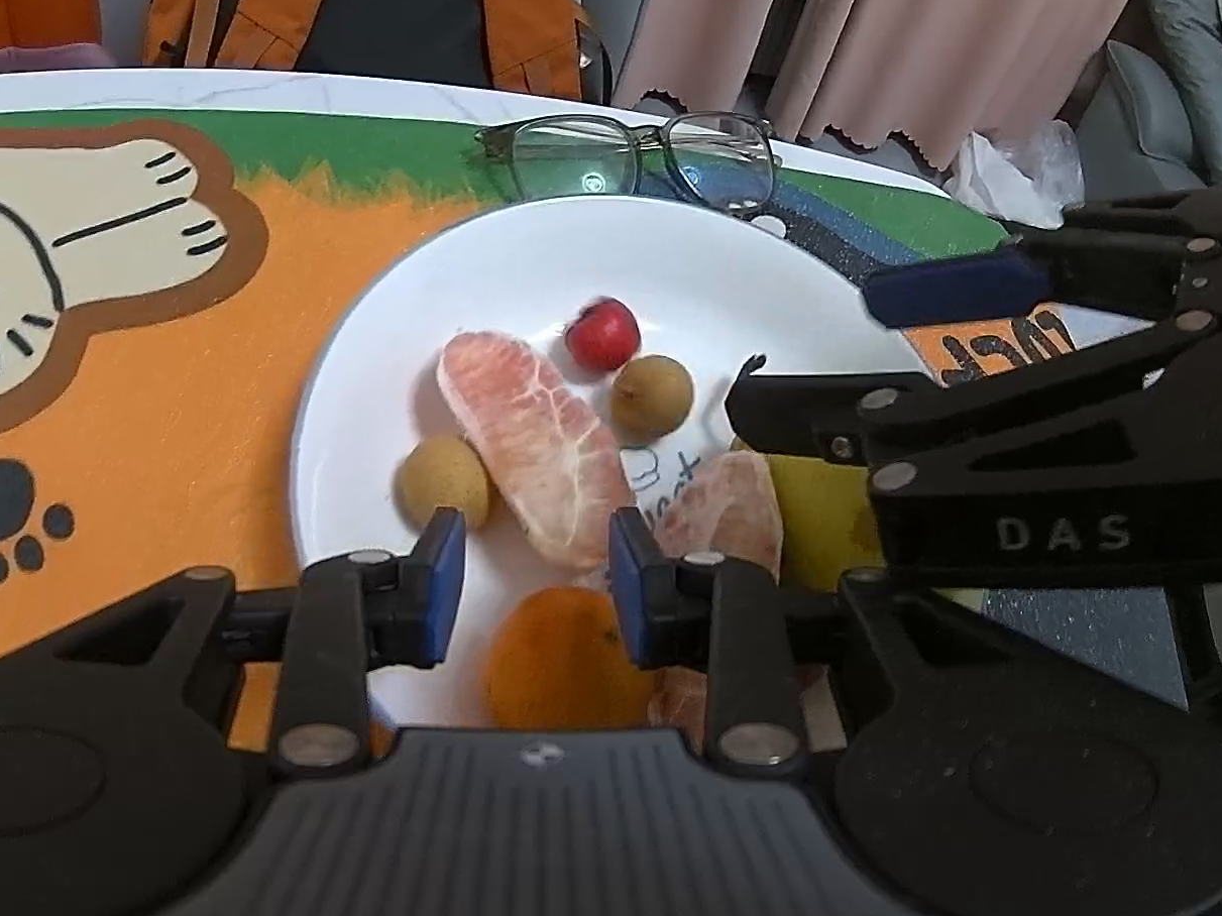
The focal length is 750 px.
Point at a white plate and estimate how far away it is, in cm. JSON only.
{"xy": [717, 291], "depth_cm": 25.9}
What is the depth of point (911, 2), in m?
1.319
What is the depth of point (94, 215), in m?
0.272
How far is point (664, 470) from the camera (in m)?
0.234
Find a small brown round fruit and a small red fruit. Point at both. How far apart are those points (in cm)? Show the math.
Small brown round fruit: pixel (650, 395), depth ≈ 22.4 cm
Small red fruit: pixel (605, 336), depth ≈ 23.6 cm
Gap in the image plane ≈ 2.2 cm
Depth gap = 23.6 - 22.4 = 1.2 cm
Straight-line distance = √(gap in the image plane² + depth gap²) = √(2.2² + 1.2²) = 2.5 cm
